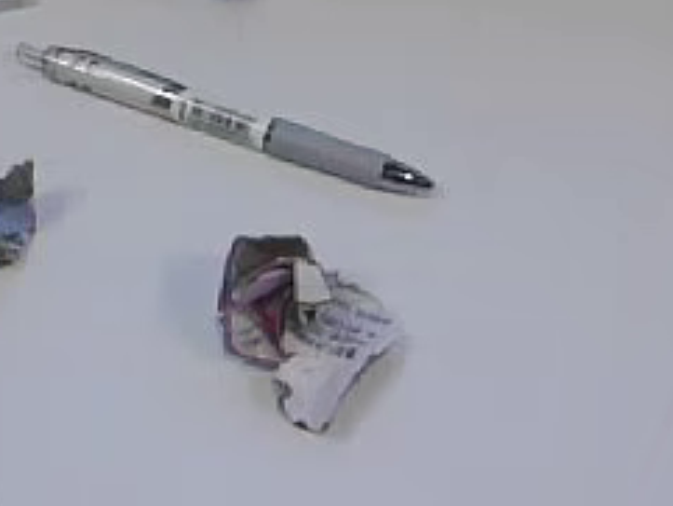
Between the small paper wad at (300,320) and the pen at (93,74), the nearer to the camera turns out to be the small paper wad.
